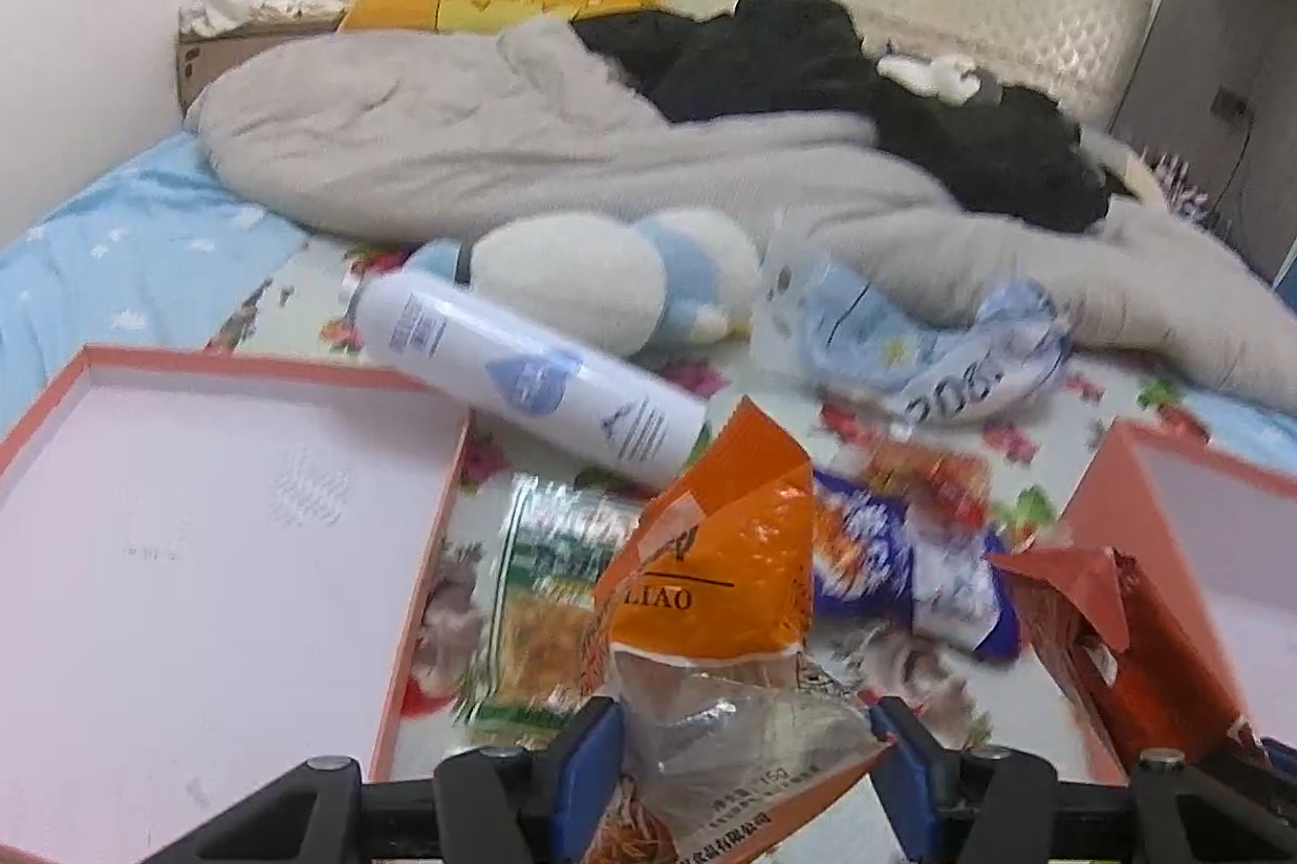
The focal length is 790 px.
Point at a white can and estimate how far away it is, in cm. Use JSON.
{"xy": [605, 411], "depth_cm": 41.8}
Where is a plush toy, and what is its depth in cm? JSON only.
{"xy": [675, 278], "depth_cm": 50.7}
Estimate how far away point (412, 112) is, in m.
0.750
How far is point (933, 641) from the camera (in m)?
0.431
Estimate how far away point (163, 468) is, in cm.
37.5
